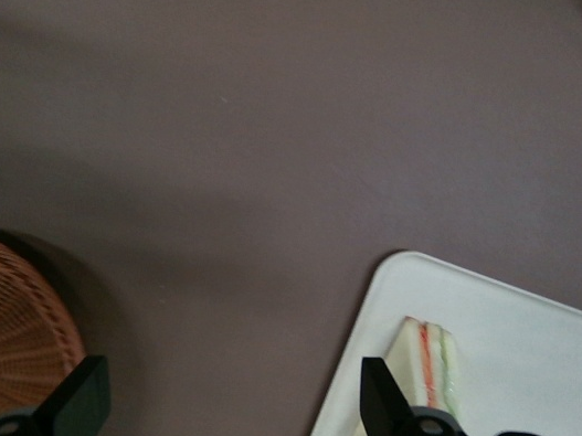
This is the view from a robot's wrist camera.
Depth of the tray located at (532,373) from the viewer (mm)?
411
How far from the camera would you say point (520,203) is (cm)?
39.9
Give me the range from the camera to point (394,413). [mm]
114
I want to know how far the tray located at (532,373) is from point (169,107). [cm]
42.1
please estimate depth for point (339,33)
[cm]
38.5
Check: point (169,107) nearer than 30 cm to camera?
Nope.
